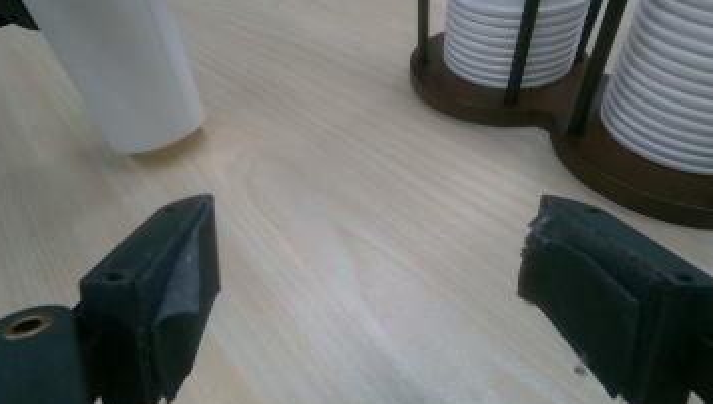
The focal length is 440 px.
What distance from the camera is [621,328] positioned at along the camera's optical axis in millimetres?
73

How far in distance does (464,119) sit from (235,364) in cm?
17.2

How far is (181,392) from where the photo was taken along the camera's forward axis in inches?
5.80

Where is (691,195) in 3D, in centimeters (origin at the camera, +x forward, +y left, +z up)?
(18.3, -13.6, 0.3)

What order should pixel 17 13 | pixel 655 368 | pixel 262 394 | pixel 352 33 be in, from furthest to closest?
pixel 352 33
pixel 17 13
pixel 262 394
pixel 655 368

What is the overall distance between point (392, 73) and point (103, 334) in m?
0.257

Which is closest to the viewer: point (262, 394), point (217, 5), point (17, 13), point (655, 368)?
point (655, 368)

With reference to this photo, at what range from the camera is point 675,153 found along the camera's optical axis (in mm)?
188

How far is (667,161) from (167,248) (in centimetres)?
20.6

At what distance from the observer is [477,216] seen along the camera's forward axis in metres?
0.197

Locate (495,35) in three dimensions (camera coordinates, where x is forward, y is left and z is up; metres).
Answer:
(0.225, -0.071, 0.086)

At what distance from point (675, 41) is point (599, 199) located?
68mm

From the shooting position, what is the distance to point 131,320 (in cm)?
6.2

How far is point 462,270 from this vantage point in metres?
0.177

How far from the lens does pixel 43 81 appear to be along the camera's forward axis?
1.022ft

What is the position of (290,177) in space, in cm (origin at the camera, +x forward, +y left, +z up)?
(22.2, 3.4, 1.2)

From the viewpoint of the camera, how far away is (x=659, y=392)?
0.232ft

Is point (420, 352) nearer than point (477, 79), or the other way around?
point (420, 352)

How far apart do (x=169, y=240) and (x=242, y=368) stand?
0.094 meters

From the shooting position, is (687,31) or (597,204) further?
(597,204)

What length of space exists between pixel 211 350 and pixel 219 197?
0.264 ft

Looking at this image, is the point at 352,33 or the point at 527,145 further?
the point at 352,33

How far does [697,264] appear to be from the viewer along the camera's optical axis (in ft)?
0.569
